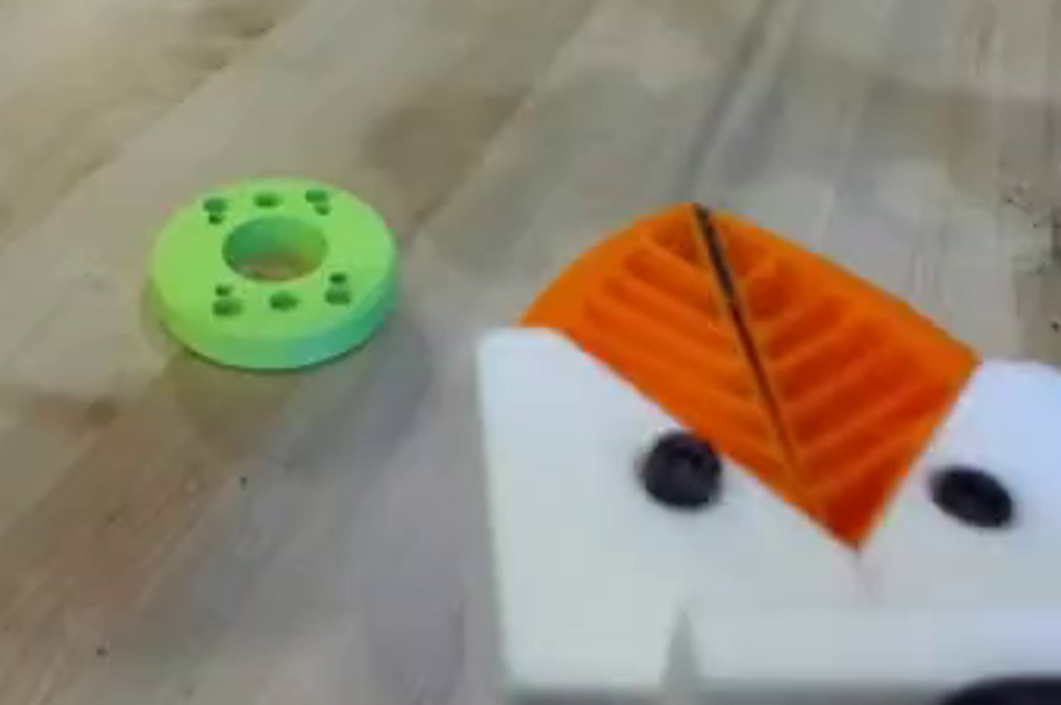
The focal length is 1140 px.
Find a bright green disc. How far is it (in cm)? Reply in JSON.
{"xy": [279, 254], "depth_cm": 43.6}
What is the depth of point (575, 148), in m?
0.513
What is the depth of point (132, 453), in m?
0.363
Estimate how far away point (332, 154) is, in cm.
50.1
